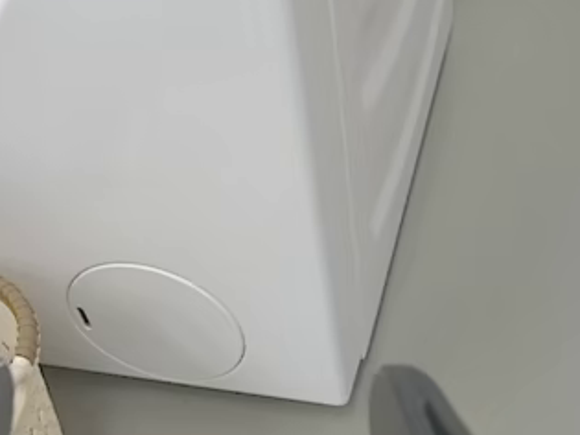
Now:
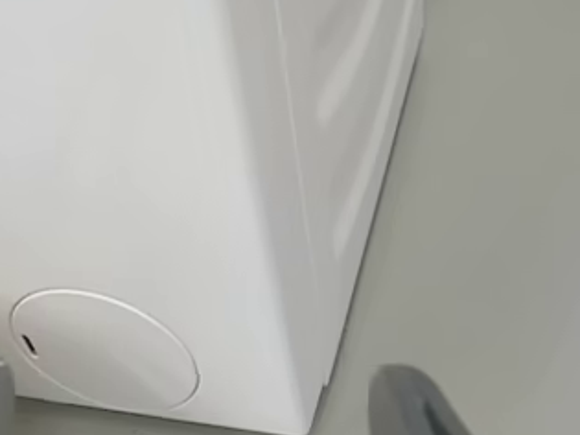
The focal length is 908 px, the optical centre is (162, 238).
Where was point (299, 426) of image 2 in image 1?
[340, 395]
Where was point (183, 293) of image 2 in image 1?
[236, 266]
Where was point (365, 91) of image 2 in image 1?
[403, 78]
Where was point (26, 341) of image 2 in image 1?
[81, 314]
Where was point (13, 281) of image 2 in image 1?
[74, 255]
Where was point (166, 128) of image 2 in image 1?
[229, 108]
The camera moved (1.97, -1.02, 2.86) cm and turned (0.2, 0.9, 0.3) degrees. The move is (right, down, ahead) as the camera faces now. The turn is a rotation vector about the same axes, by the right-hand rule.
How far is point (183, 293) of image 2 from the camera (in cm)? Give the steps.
In image 1: (236, 266)
Lens distortion: small
Corrected for the turn = (236, 266) rotated by (-0.2, -0.9, -0.3) degrees = (222, 269)
Parallax in x = 222 - 183 = 39 px
Pixels from centre = 222 - 162 = 60 px
Depth = (focal length * move right - pixels from centre * move ahead) / parallax = (908 * 1.97 - 60 * 2.86) / 39 = (1788.76 - 171.6) / 39 = 1617.16 / 39 = 41.5 cm
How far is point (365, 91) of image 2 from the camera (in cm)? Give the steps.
In image 1: (403, 78)
Lens distortion: small
Corrected for the turn = (403, 78) rotated by (-0.2, -0.9, -0.3) degrees = (387, 81)
Parallax in x = 387 - 365 = 22 px
Pixels from centre = 387 - 162 = 225 px
Depth = (focal length * move right - pixels from centre * move ahead) / parallax = (908 * 1.97 - 225 * 2.86) / 22 = (1788.76 - 643.5) / 22 = 1145.26 / 22 = 52.1 cm
